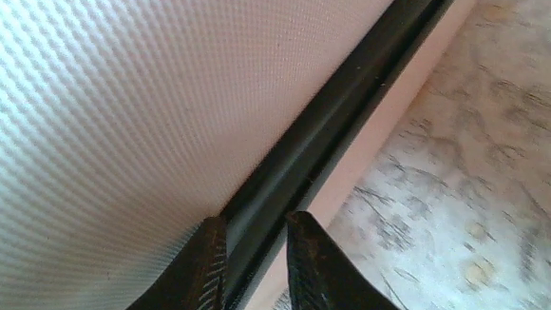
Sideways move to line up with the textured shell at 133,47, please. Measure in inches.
Just about 0.8 inches left.
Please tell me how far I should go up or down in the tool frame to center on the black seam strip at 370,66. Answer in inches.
Go 1.1 inches up.
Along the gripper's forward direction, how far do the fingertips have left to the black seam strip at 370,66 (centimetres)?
4.5 centimetres in the pointing direction.
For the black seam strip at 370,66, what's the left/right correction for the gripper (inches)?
Approximately 1.5 inches right.
